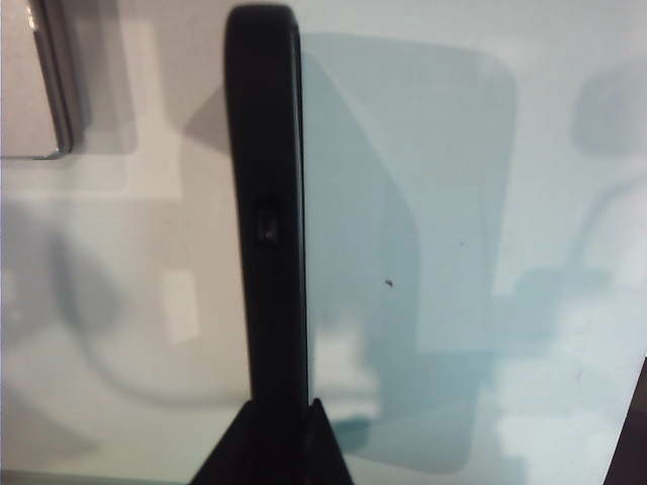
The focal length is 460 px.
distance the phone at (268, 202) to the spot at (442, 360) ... 12.9cm
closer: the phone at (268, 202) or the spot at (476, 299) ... The phone at (268, 202)
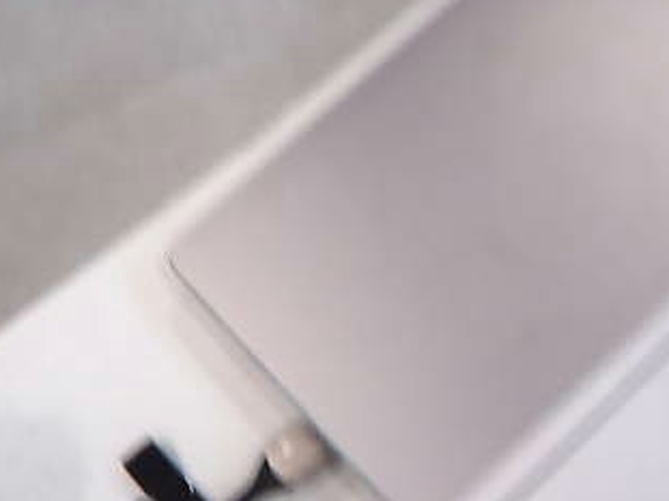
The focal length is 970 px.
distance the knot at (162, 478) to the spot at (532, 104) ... 16.9cm
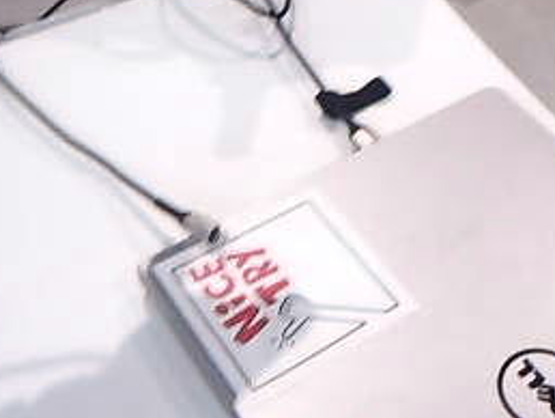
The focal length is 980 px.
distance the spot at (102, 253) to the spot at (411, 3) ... 26.6cm
